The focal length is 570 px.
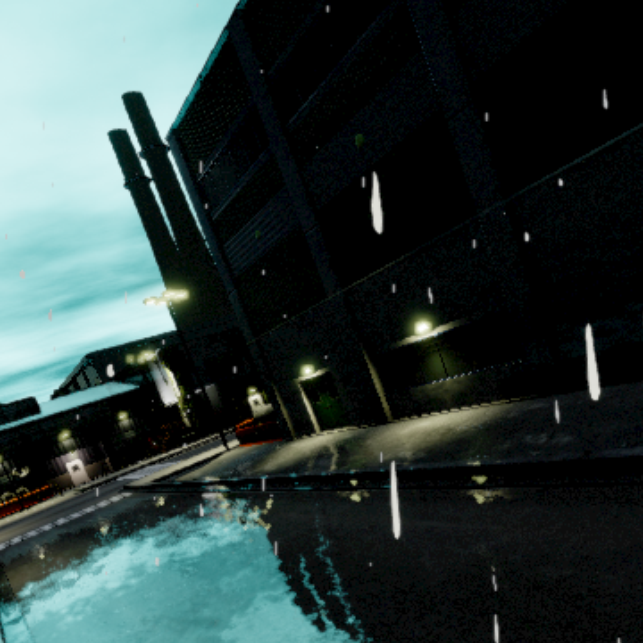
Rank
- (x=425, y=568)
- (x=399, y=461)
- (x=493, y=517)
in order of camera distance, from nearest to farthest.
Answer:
(x=425, y=568) → (x=493, y=517) → (x=399, y=461)

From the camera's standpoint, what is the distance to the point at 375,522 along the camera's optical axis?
31.8ft

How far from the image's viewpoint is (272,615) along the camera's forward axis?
7.35 m

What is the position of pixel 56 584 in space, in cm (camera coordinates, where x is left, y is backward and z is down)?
(674, -1502, 685)

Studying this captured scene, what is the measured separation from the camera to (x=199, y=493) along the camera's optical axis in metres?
22.1

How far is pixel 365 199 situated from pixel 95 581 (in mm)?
13287

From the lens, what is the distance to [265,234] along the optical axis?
24.9 metres

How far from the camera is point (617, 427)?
32.1 ft

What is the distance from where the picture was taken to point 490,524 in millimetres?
7483

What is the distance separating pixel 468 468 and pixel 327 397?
14.9 meters

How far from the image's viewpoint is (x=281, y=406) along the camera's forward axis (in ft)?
90.8

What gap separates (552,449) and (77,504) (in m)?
36.2

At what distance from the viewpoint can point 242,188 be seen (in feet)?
83.6

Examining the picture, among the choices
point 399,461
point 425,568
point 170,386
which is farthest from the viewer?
point 170,386

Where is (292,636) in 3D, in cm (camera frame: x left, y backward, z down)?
(35, -645, 377)

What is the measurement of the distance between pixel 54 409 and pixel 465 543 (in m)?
66.3

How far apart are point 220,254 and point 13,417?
155ft

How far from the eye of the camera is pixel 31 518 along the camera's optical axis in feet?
136

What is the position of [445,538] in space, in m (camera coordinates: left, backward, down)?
(-1.77, -7.62, 3.09)

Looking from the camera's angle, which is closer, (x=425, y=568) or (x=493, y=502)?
(x=425, y=568)

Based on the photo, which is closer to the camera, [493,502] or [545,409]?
[493,502]

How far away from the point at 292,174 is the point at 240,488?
11176mm

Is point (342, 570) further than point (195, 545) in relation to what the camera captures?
No
